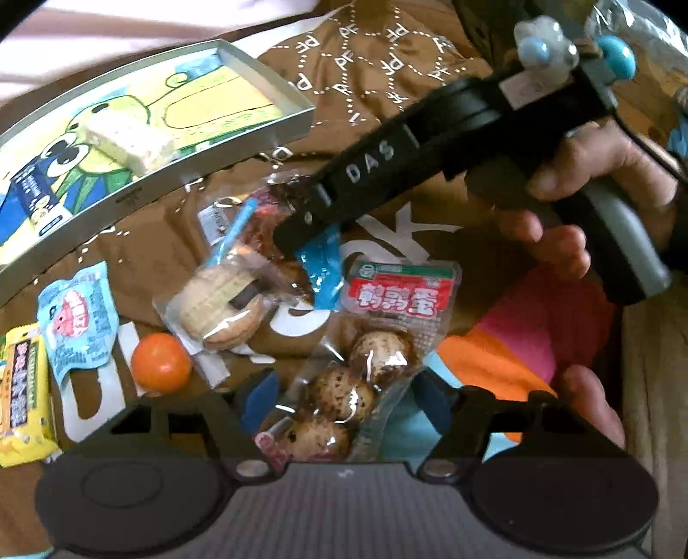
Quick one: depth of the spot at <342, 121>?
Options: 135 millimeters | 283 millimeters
283 millimeters
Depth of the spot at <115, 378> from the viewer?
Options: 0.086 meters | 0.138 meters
0.138 meters
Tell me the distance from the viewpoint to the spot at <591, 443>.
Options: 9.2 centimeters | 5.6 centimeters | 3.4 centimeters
5.6 centimeters
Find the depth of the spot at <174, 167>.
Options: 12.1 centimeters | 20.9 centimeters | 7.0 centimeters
20.9 centimeters
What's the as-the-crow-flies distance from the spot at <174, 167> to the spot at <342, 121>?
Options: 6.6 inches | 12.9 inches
6.6 inches
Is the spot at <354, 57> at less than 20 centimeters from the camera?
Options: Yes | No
No
